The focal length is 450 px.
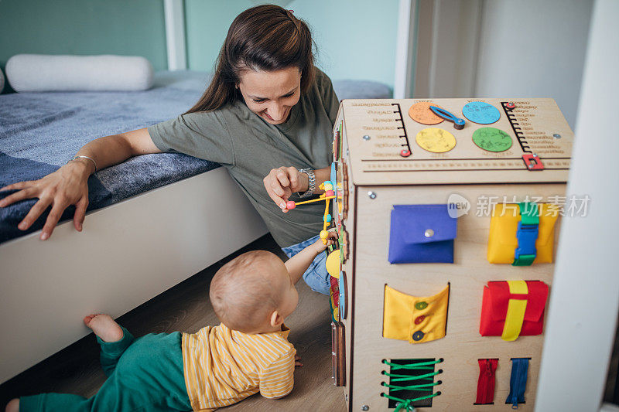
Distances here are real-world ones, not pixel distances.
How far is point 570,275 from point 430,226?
0.74 feet

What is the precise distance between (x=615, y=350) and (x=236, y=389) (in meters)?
0.88

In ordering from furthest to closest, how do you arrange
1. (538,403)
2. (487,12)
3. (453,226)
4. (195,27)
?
1. (195,27)
2. (487,12)
3. (453,226)
4. (538,403)

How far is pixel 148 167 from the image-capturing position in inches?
42.3

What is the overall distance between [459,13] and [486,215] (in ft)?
5.12

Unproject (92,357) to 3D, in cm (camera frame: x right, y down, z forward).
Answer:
(-53, 37, 111)

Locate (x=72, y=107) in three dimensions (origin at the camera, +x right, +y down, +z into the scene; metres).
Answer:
(-0.85, -0.35, 1.62)

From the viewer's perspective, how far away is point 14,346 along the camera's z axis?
0.87 meters

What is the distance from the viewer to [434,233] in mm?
735

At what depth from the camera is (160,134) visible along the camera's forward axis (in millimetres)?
1107

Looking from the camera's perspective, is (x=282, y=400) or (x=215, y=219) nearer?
(x=282, y=400)

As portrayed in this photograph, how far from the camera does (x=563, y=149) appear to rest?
0.80 metres

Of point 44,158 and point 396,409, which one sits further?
point 44,158

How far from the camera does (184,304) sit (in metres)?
1.32

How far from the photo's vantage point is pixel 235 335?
0.97 m

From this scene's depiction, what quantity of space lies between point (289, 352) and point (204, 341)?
187mm

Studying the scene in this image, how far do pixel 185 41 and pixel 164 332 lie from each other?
218 cm

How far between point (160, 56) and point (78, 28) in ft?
1.75

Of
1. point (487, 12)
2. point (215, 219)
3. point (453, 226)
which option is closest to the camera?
point (453, 226)

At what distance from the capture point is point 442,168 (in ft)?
2.45

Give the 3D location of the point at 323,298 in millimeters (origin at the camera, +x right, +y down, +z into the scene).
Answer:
(40, 277, 1352)

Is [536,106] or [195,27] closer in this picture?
[536,106]

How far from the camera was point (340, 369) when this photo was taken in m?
0.89
